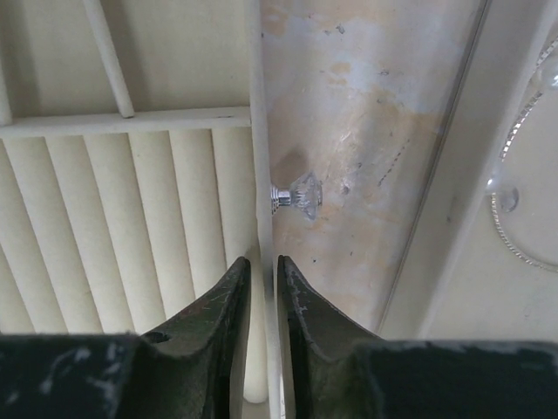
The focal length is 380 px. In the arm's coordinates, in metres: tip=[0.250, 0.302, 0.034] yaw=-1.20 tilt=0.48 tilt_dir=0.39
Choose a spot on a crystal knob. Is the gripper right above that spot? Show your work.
Crystal knob: at (300, 196)
Going straight down, the gripper lands at: (264, 260)
Error right in the picture ≈ 0.015 m
Error up in the picture ≈ 0.022 m
Picture right, in the arm's axes = (cos(yaw), sin(yaw)) = (cos(-1.20), sin(-1.20)) = (0.362, -0.932)
Picture up, in the arm's axes = (-sin(yaw), cos(yaw)) = (0.932, 0.362)
Move = error right * picture right + error up * picture up = 0.015 * (0.362, -0.932) + 0.022 * (0.932, 0.362) = (0.026, -0.006) m
Goal = tip + move = (0.250, 0.302) + (0.026, -0.006) = (0.276, 0.296) m
Length of the move = sqrt(0.026^2 + (-0.006)^2) = 0.027 m
Lined up (within 0.02 m)? 0.027 >= 0.02, so no
